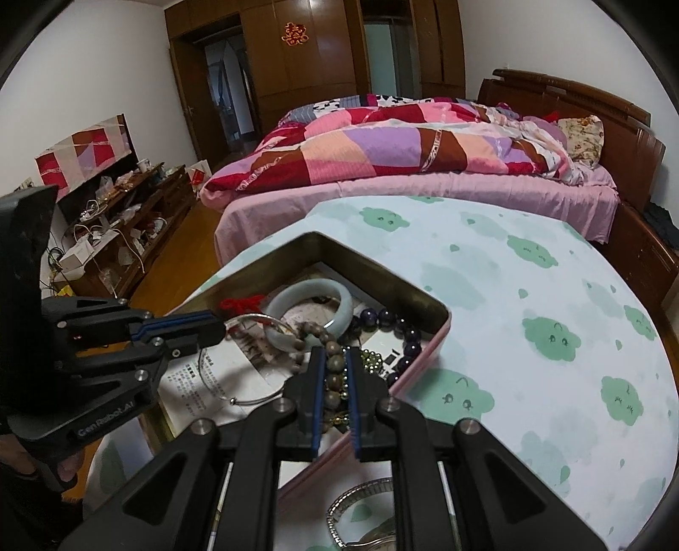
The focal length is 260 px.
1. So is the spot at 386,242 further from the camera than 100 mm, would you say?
yes
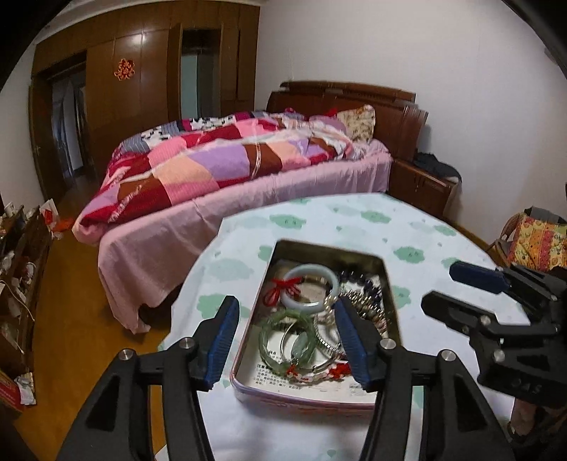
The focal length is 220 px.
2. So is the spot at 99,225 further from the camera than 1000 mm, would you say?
no
